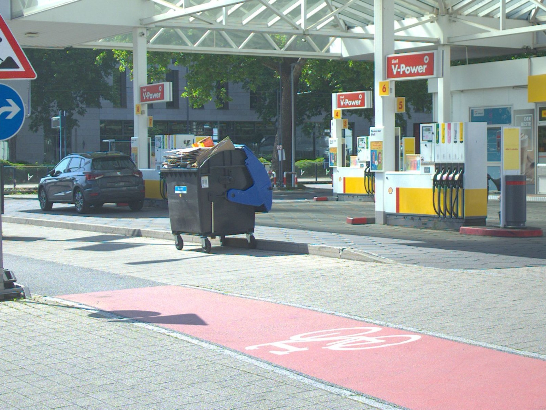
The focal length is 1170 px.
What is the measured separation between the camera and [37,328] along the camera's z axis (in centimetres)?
1044

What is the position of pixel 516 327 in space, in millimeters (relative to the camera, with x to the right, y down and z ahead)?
(1990, 990, 9594)

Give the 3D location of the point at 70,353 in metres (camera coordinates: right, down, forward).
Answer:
(-1.60, 1.16, 9.23)

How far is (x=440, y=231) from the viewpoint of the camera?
2155cm

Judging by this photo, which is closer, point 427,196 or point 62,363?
point 62,363

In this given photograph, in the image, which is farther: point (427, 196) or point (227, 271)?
point (427, 196)

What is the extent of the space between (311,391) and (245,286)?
209 inches

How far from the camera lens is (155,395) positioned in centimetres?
756

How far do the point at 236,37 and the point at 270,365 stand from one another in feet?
106

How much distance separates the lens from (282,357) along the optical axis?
8.74 meters

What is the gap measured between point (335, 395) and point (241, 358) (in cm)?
154

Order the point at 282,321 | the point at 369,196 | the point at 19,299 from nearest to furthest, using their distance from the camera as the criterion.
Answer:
the point at 282,321, the point at 19,299, the point at 369,196

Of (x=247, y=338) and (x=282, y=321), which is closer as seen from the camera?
(x=247, y=338)

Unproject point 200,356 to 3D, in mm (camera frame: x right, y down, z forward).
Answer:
(-547, 1135, 8854)

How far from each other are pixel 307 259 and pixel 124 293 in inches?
138

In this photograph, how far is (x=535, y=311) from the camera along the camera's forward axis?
10.4 metres

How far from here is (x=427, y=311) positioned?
10.7 meters

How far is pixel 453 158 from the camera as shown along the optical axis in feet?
70.0

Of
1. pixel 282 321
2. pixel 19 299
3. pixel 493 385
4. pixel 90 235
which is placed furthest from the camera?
pixel 90 235

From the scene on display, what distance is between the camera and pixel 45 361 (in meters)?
8.91

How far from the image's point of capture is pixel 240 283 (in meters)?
13.1

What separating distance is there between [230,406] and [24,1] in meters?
24.6

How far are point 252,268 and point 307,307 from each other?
3439 mm
